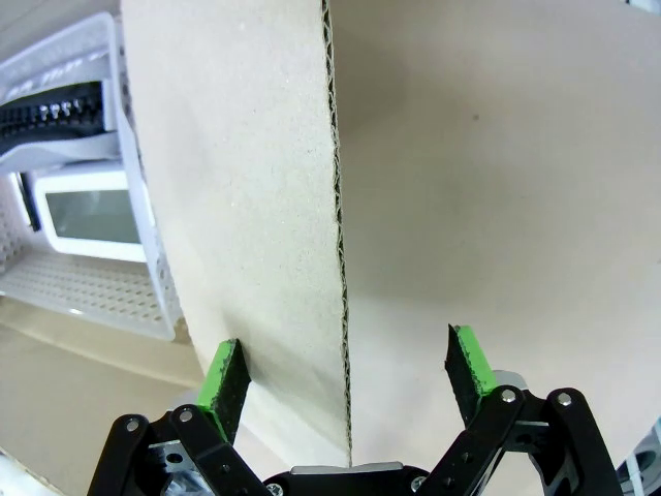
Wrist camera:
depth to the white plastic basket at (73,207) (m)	0.298
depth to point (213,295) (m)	0.149
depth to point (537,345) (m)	0.268
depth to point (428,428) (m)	0.339
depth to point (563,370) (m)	0.273
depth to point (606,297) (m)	0.234
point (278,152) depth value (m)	0.101
